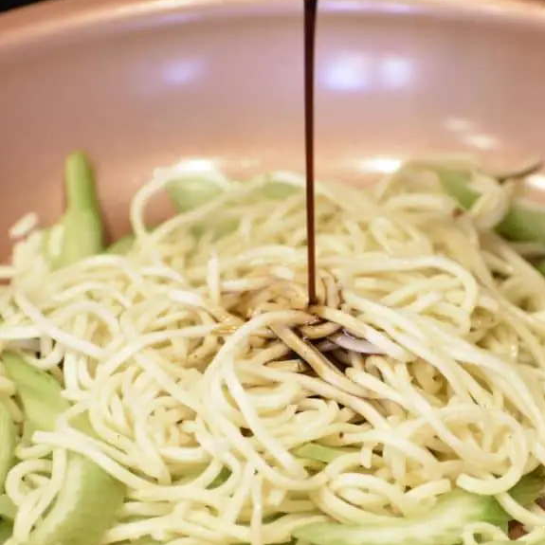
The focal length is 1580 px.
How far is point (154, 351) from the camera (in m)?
0.619
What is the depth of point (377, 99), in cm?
72.0
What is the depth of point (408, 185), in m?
0.706
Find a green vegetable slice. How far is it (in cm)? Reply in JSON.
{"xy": [408, 530], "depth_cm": 54.1}
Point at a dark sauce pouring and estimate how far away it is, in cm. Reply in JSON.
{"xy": [310, 133], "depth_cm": 58.3}
